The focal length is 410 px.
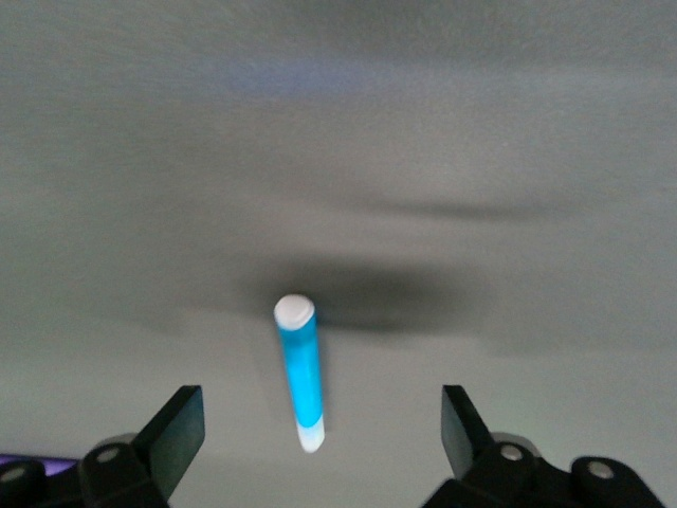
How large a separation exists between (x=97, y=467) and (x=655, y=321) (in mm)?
186

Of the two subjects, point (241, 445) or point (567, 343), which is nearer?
point (567, 343)

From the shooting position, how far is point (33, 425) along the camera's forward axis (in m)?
0.288

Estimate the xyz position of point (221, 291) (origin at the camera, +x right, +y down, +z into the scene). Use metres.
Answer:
(-0.047, 0.014, 0.160)

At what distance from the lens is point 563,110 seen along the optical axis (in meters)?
0.098

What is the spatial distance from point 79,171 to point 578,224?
152 millimetres

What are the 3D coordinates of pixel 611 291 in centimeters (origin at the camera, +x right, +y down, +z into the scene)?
(9.4, 1.2, 14.1)

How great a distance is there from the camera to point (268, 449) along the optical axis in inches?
10.89

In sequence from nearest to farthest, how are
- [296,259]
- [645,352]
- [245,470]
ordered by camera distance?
1. [296,259]
2. [645,352]
3. [245,470]

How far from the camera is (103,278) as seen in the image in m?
0.161

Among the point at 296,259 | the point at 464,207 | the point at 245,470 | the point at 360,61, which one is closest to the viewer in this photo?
the point at 360,61

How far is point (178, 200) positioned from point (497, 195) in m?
0.097

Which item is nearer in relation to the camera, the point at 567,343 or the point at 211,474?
the point at 567,343

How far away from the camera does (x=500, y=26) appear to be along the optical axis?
0.285 ft

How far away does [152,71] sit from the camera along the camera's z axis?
100mm

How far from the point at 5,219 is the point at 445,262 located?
15.3 cm

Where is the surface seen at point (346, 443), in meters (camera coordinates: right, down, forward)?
(0.003, 0.119, 0.258)

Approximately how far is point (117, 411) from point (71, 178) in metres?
0.185

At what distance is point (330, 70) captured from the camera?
0.317 ft

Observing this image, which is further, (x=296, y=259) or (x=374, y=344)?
(x=374, y=344)

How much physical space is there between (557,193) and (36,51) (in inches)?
5.53

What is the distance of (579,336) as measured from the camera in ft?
0.525

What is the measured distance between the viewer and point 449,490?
0.281 feet
